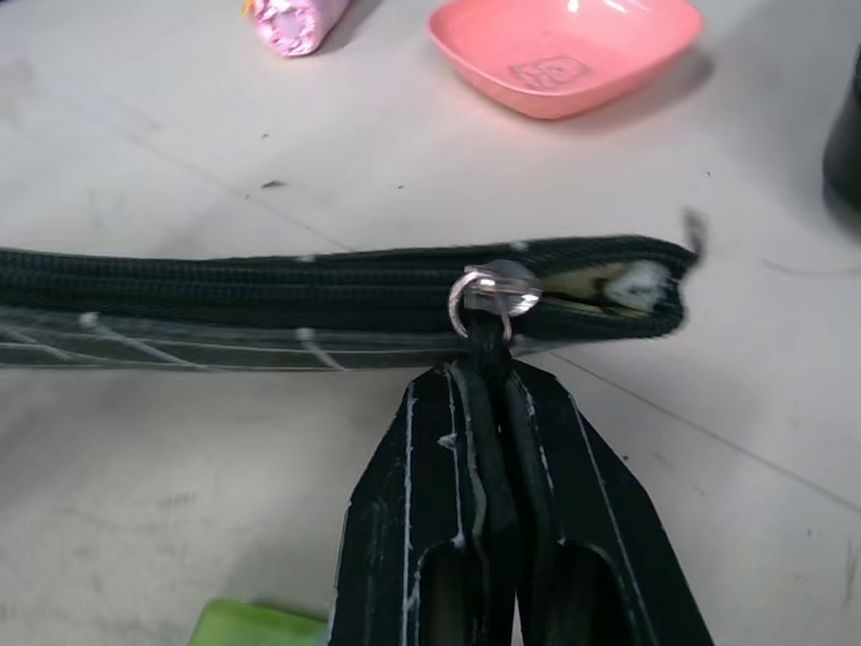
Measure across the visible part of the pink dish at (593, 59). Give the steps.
Physical size ~ 12.0 cm
Edge pixels: (450, 59), (673, 59)
Apparent size = 673 - 450 = 223 px
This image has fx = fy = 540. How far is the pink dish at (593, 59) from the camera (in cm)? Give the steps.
Depth = focal length * physical size / apparent size = 540 * 12.0 / 223 = 29.1 cm
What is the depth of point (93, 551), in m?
0.177
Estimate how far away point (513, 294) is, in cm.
8.3
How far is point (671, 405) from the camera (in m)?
0.184
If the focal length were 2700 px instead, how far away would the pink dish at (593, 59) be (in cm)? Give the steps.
Depth = focal length * physical size / apparent size = 2700 * 12.0 / 223 = 145.3 cm
